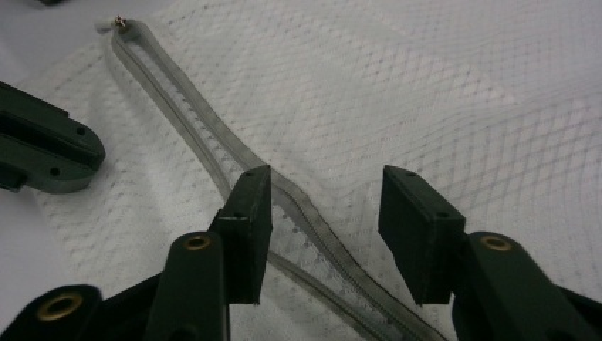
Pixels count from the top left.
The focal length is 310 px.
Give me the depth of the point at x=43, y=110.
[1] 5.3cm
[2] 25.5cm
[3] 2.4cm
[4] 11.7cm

4

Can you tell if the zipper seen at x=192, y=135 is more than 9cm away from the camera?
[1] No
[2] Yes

2

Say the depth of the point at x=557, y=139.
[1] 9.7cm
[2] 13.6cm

2

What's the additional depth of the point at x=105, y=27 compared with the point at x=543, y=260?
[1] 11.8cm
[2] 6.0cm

2

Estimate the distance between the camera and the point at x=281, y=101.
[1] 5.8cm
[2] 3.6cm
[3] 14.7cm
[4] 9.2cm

3

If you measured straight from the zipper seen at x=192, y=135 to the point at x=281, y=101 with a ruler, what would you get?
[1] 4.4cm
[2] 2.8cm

1

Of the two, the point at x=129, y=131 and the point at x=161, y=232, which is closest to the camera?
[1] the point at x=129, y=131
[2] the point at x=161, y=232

2

